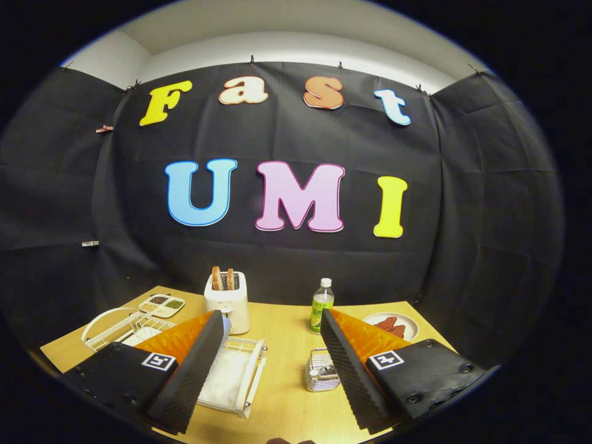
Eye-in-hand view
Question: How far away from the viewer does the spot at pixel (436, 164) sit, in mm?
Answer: 845 mm

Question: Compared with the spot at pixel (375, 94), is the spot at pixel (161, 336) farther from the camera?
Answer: No

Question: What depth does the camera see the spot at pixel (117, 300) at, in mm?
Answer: 658 mm

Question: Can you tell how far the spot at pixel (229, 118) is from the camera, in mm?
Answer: 726 mm

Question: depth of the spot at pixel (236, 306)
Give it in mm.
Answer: 485 mm

